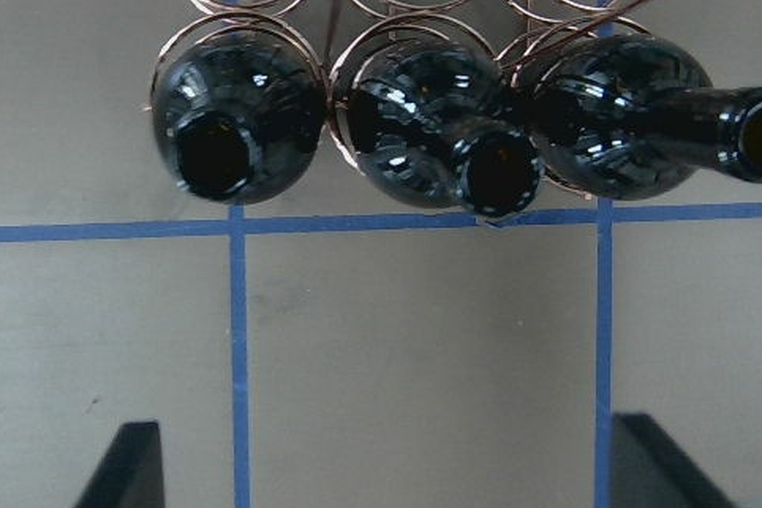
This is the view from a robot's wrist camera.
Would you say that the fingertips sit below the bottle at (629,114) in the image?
Yes.
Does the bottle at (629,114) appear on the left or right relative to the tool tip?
Right, I think.
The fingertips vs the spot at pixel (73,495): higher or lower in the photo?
In the photo, the fingertips appear higher than the spot at pixel (73,495).
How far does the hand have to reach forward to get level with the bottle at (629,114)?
13.9 centimetres ahead.
